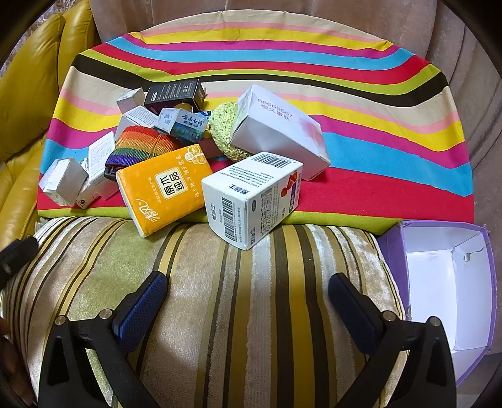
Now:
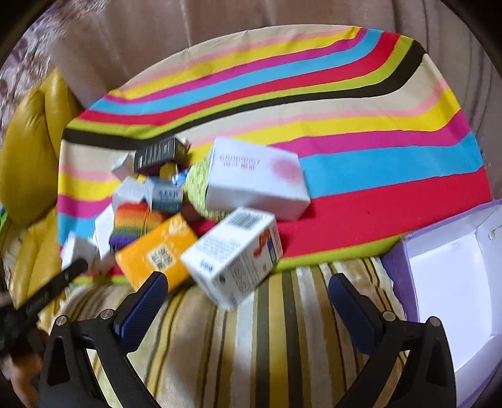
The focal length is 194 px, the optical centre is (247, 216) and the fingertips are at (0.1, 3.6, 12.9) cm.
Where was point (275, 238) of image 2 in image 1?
[297, 186]
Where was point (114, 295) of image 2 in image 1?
[97, 226]
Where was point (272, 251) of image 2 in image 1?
[292, 198]
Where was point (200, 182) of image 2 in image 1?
[227, 120]
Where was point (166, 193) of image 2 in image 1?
[190, 118]
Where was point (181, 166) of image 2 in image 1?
[197, 108]
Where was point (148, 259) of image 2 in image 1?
[155, 180]
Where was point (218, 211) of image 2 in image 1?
[241, 151]
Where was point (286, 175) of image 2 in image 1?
[313, 136]
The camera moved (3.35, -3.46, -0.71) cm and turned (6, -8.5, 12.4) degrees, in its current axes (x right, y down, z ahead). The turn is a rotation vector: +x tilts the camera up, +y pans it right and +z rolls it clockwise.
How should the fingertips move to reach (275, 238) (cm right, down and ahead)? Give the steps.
In image 1: (297, 186)
Lens distortion: small
Without the rotation = (297, 186) rotated by (-6, 8.5, -12.4) degrees = (322, 192)
Shift in x = 322 - 275 = 47 px
Pixels from centre = 322 - 247 = 75 px
Depth = (focal length * move right - pixels from centre * move ahead) / shift = (194 * 3.35 - 75 * (-0.71)) / 47 = (649.9 - (-53.25)) / 47 = 703.15 / 47 = 15.0 cm
Right of the camera = (x - centre x) * depth / focal length = (275 - 247) * 15.0 / 194 = 2.2 cm
Down from the camera = (y - centre y) * depth / focal length = (238 - 216) * 15.0 / 194 = 1.7 cm
From the fingertips = (right, down, depth) - fingertips = (2.2, 1.7, 15.0) - (0.1, 3.6, 12.9) = (2.1, -1.9, 2.1) cm
Is that point where the fingertips would close? no
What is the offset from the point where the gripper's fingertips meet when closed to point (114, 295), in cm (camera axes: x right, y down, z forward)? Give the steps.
In image 1: (97, 226)
Lens distortion: too large to triangulate
Depth by eye ~ 16.2 cm
Right of the camera ~ -14.5 cm
Down from the camera ~ 8.6 cm
From the fingertips = (right, down, depth) - fingertips = (-14.5, 8.6, 16.2) - (0.1, 3.6, 12.9) = (-14.6, 5.0, 3.3) cm
Is that point where the fingertips would close? no
